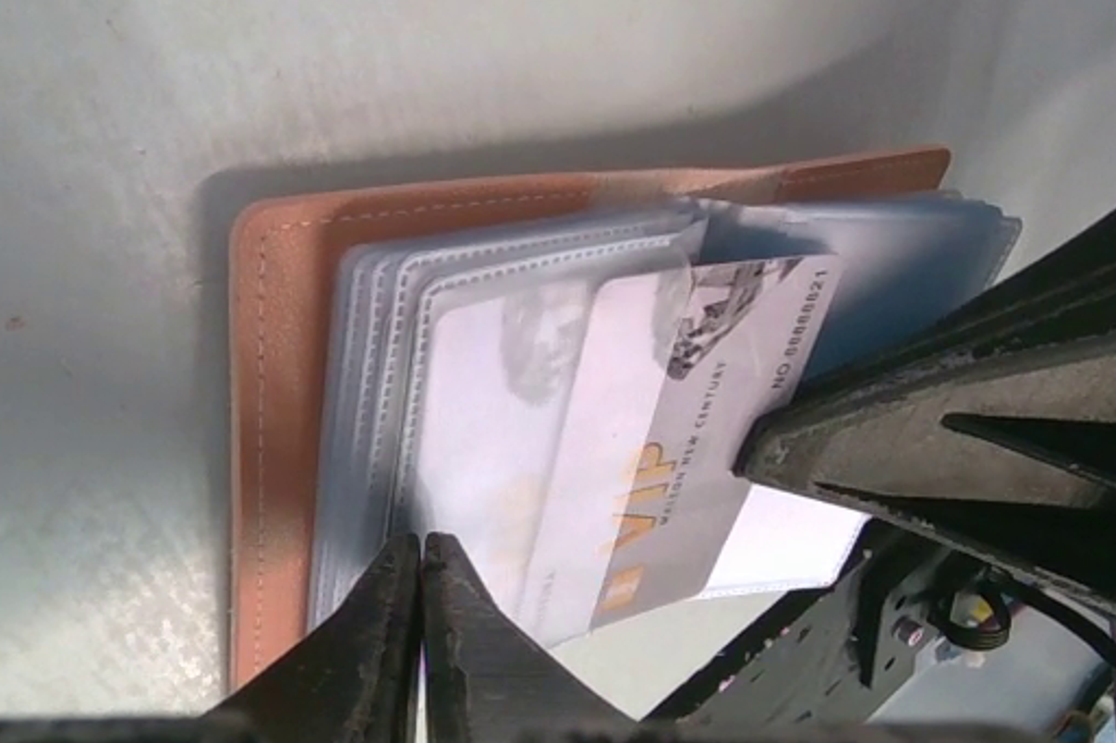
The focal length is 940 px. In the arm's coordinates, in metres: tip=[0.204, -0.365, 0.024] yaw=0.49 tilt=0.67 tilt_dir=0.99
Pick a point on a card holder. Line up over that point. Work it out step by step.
Card holder: at (295, 234)
Where the gripper would land: (361, 500)
Offset right in the picture ≈ -0.010 m
Offset up in the picture ≈ 0.051 m
Picture right, in the arm's axes = (cos(yaw), sin(yaw)) = (cos(0.49), sin(0.49)) = (0.882, 0.471)
Picture up, in the arm's axes = (-sin(yaw), cos(yaw)) = (-0.471, 0.882)
Move = offset right × picture right + offset up × picture up = -0.010 × (0.882, 0.471) + 0.051 × (-0.471, 0.882) = (-0.033, 0.040) m
New position = tip + move = (0.204, -0.365) + (-0.033, 0.040) = (0.171, -0.325) m
Distance to move = √((-0.033)² + 0.040²) = 0.052 m
Already lined up (within 0.02 m)? 0.052 ≥ 0.02, so no
